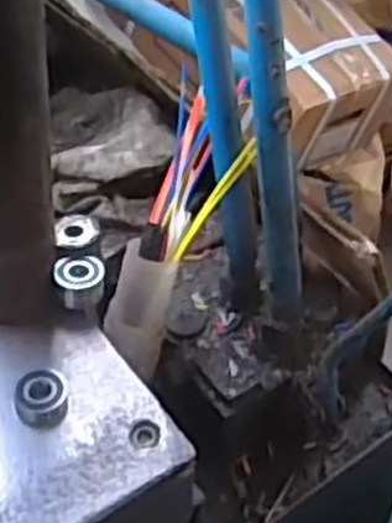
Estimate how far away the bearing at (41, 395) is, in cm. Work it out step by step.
Opposite edges: (41, 370), (41, 428)
Real size ≈ 3.8 cm
Size in pixels = 428 − 370 = 58 px
Focal length ≈ 890 px
Distance from the camera = focal length × real size ÷ size in pixels = 890 × 3.8 ÷ 58 = 58.3 cm
